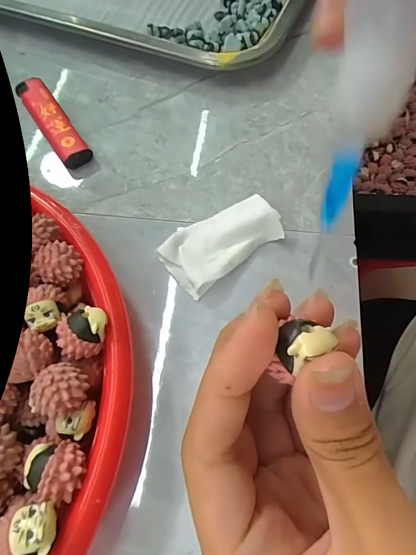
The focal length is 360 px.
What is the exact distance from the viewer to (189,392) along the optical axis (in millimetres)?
164

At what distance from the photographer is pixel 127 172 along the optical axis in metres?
0.218

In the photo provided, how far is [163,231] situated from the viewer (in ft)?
0.656

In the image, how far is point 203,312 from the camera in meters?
0.180

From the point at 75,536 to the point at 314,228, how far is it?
17.2 centimetres

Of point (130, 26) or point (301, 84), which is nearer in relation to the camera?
point (301, 84)

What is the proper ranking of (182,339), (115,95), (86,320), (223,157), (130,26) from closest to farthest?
(86,320) < (182,339) < (223,157) < (115,95) < (130,26)

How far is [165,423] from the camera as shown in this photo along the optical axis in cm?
15.8

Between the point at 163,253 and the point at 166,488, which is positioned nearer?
the point at 166,488

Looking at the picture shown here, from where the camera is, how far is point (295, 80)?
24.8 cm

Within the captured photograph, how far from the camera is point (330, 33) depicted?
3.50 inches

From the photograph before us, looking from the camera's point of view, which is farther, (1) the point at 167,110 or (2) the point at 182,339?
(1) the point at 167,110

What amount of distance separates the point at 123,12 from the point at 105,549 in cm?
34.6

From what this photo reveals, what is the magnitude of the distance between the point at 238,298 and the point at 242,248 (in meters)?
0.027

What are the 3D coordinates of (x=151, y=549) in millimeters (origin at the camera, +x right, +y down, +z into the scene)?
(-22, 106, 141)

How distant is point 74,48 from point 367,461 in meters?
0.310

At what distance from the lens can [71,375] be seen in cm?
13.3

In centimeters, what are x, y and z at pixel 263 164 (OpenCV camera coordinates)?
(3.3, -6.9, 21.8)

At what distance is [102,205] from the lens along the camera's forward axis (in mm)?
208

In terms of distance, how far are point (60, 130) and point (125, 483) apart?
0.196 metres

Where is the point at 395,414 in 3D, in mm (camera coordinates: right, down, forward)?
(145, 106, 278)

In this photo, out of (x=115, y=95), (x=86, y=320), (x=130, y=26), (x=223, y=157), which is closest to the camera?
(x=86, y=320)

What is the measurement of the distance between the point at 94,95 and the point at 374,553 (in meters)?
0.274
